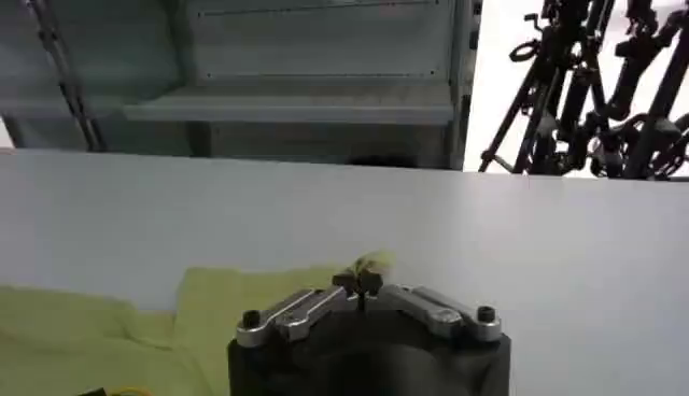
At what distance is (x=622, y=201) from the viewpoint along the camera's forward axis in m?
0.309

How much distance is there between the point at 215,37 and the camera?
1.216 metres

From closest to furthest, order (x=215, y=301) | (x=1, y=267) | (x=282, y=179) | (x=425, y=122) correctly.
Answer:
(x=215, y=301), (x=1, y=267), (x=282, y=179), (x=425, y=122)

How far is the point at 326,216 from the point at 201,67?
3.951 ft

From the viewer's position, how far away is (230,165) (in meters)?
0.423

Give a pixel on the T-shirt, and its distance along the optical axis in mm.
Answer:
(215, 312), 220 mm

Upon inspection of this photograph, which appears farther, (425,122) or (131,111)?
(131,111)

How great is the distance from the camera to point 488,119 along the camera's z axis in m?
1.189

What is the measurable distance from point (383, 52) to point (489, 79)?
0.343 m

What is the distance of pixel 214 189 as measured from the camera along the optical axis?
0.369 m

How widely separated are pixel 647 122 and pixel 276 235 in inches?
38.60

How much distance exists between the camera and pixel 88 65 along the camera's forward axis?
91.2 cm

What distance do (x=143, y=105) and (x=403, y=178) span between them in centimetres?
96.0

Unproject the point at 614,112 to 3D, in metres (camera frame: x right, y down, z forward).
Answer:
(0.638, -0.222, 0.848)

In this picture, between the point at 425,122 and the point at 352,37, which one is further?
the point at 352,37

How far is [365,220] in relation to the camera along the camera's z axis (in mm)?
303

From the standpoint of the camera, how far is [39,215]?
0.338 m

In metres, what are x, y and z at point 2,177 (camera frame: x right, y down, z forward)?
(-0.419, -0.034, 0.428)
